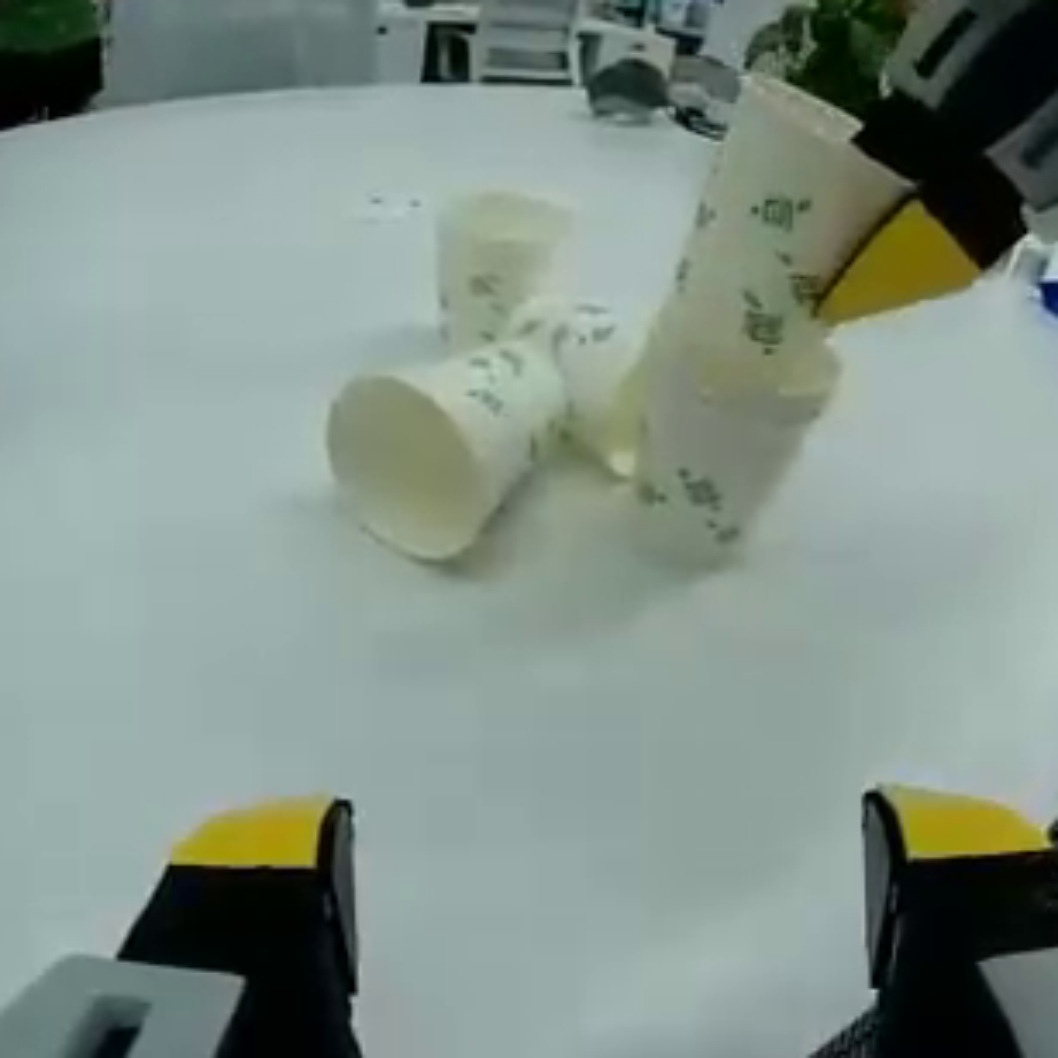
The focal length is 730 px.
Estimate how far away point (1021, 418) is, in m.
0.470
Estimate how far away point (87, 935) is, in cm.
13.3
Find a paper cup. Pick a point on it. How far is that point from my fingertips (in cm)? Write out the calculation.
Where the fingertips would meet: at (594, 742), depth ≈ 12.4 cm
Paper cup: at (429, 446), depth ≈ 25.5 cm
Ahead = object depth − fingertip depth = 25.5 − 12.4 = 13.1 cm
Right of the fingertips ≈ -6.2 cm
Down from the fingertips ≈ -5.6 cm
Total distance = √(ahead² + right² + down²) = √(13.1² + (-6.2)² + (-5.6)²) = 15.5 cm
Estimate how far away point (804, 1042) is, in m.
0.152
